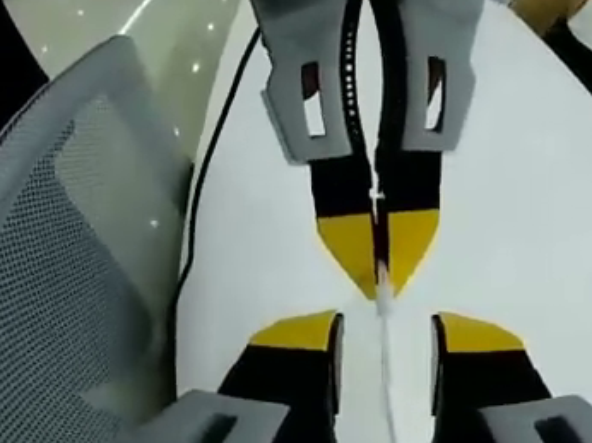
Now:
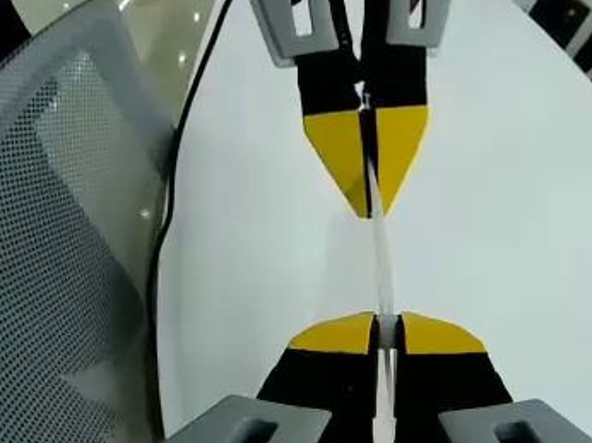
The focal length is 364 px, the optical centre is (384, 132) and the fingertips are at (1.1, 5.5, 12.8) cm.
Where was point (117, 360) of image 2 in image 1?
[128, 375]
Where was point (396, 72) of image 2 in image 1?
[410, 174]
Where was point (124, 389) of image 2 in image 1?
[133, 401]
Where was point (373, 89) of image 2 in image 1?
[387, 190]
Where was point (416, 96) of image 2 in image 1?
[430, 200]
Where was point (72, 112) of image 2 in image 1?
[91, 148]
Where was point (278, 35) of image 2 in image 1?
[289, 137]
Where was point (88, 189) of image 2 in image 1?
[105, 219]
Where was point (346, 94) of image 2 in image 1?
[359, 198]
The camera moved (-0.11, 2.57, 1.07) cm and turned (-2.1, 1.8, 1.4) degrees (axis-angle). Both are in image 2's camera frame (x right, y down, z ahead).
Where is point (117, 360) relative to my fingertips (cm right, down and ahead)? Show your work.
Same point in image 1: (128, 375)
Lens distortion: too large to triangulate
Estimated depth ≈ 15.7 cm
Right of the camera ≈ -17.8 cm
Down from the camera ≈ 15.2 cm
Offset = (right, down, depth) − fingertips = (-17.8, 15.2, 15.7) − (1.1, 5.5, 12.8) = (-18.9, 9.7, 2.9) cm
Between the fingers? no
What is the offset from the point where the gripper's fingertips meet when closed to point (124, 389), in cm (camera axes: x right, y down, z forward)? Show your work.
Same point in image 1: (133, 401)
Lens distortion: too large to triangulate
Estimated depth ≈ 14.6 cm
Right of the camera ≈ -17.0 cm
Down from the camera ≈ 16.8 cm
Offset = (right, down, depth) − fingertips = (-17.0, 16.8, 14.6) − (1.1, 5.5, 12.8) = (-18.1, 11.3, 1.8) cm
Between the fingers? no
